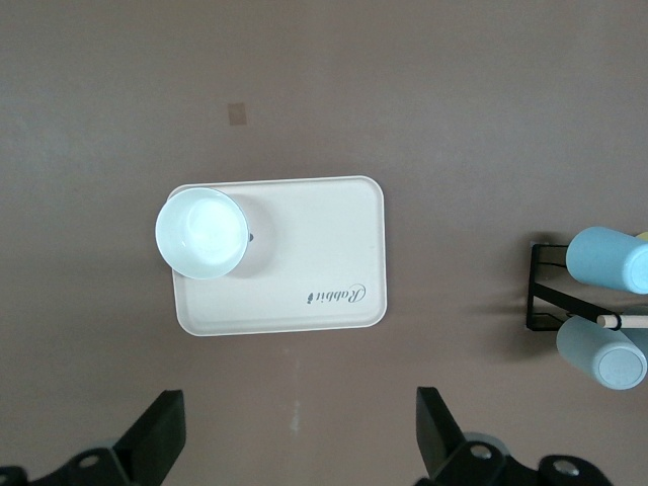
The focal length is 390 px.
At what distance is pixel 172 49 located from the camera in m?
0.530

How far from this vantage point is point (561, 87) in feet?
1.808

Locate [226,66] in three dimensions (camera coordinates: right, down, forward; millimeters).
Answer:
(-138, -248, 535)

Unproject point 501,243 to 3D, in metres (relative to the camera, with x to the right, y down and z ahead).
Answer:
(0.258, -0.006, 0.579)

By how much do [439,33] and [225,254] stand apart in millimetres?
427

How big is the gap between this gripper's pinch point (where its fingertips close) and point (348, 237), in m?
0.415

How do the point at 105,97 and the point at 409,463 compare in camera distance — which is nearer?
the point at 105,97

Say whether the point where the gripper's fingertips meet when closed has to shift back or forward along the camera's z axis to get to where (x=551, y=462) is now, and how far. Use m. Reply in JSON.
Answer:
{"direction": "back", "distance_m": 0.066}

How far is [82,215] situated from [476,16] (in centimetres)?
61.8

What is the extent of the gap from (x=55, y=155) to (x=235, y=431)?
48.3cm

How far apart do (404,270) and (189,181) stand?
1.099ft

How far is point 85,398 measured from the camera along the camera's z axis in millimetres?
593

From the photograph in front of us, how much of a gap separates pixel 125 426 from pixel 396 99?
0.635 m

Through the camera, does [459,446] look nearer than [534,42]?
Yes

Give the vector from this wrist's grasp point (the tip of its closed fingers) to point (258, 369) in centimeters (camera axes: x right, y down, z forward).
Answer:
(-9.3, 12.2, 43.0)

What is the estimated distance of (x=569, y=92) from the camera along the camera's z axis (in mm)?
552

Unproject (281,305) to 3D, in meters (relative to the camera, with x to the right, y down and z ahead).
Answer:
(-0.067, 0.086, 0.581)

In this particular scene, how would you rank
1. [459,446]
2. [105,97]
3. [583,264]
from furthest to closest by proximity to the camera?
[105,97] → [583,264] → [459,446]

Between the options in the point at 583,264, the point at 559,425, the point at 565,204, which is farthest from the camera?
the point at 559,425

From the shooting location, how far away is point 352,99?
0.546 metres

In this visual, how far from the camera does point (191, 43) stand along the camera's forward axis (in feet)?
1.738

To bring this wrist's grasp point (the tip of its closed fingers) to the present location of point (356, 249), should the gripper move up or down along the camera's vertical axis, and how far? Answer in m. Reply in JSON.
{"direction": "up", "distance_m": 0.059}

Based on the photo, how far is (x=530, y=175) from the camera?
0.567 metres

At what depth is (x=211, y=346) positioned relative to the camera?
587 mm

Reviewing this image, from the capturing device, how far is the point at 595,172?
1.866 ft

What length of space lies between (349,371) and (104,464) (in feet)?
1.714
